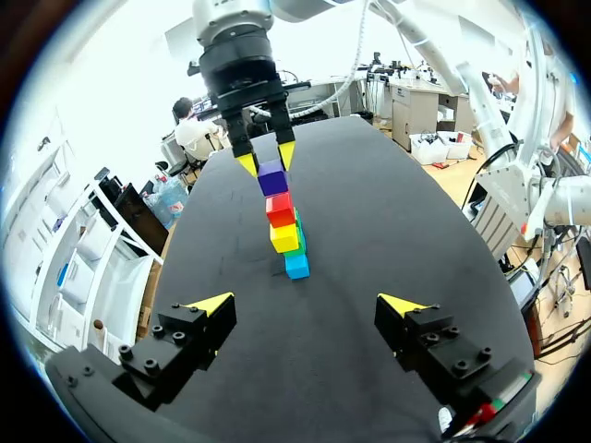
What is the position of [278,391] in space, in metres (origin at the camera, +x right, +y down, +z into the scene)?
(-0.034, 0.215, 0.182)

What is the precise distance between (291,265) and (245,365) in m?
0.167

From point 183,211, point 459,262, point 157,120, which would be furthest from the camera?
point 157,120

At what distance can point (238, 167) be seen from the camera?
603 mm

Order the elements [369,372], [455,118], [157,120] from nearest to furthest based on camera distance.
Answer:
1. [369,372]
2. [455,118]
3. [157,120]

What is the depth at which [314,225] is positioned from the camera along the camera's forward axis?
0.366 m

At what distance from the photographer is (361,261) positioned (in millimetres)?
295

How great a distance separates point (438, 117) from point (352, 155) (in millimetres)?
2012

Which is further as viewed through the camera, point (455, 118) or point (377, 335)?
point (455, 118)

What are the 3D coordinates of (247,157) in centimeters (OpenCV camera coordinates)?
(-6.8, -8.1, 21.2)

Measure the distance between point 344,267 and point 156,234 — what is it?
1.993 metres

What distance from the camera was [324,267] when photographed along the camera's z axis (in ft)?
0.994

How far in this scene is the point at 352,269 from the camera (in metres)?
0.289

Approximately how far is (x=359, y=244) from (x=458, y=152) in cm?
226.5

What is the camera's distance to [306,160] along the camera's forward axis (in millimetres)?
539

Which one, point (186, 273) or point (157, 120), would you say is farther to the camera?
point (157, 120)

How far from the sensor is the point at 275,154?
60.3 centimetres

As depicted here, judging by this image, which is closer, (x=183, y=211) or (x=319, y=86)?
(x=183, y=211)

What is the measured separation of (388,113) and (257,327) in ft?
9.551

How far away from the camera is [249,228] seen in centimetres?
39.5

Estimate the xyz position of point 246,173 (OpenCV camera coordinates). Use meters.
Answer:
(-0.179, -0.162, 0.564)

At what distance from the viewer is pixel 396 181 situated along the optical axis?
16.02 inches

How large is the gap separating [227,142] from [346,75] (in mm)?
1970
